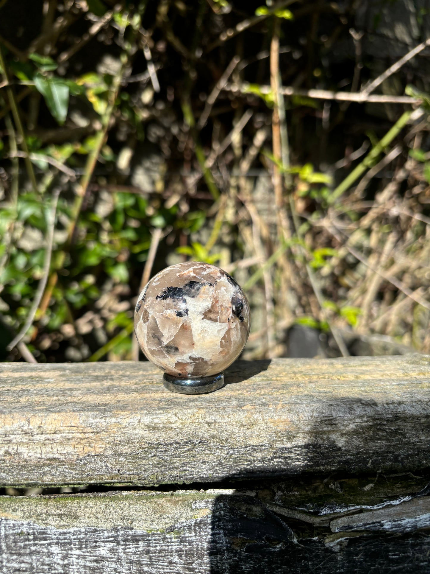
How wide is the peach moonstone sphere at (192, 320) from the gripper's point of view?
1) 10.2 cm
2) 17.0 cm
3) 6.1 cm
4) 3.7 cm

3

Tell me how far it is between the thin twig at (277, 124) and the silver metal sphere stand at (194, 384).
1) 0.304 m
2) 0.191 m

1

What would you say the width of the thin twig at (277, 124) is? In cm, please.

0.6 cm.

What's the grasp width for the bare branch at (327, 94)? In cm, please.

0.8 cm.

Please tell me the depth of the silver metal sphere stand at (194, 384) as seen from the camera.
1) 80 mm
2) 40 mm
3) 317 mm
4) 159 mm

3

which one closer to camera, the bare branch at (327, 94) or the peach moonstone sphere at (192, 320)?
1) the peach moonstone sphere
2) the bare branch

1

